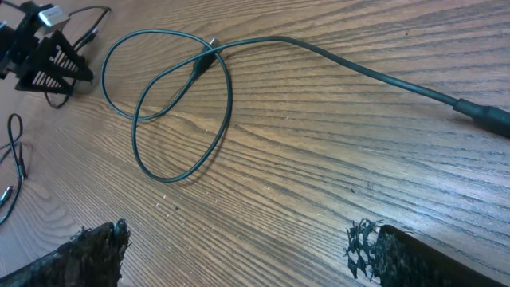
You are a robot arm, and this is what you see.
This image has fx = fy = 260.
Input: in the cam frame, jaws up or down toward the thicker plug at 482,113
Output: Up
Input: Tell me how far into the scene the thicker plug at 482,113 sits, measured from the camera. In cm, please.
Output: 12.7 centimetres
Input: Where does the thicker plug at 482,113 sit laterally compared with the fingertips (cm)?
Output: Right by 11.4 centimetres
